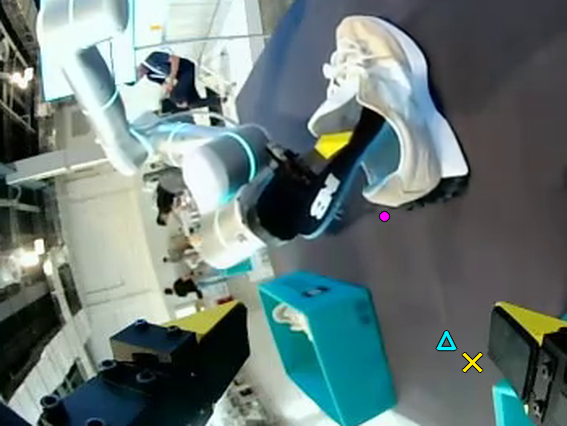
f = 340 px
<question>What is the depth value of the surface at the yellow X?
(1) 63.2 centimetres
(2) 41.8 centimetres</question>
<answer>2</answer>
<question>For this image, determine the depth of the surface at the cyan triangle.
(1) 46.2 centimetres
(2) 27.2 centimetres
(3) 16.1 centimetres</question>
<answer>1</answer>
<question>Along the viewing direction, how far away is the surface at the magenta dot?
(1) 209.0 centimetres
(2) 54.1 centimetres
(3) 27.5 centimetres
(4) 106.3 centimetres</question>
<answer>2</answer>
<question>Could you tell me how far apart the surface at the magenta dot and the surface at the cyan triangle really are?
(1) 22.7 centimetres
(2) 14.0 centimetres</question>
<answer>1</answer>
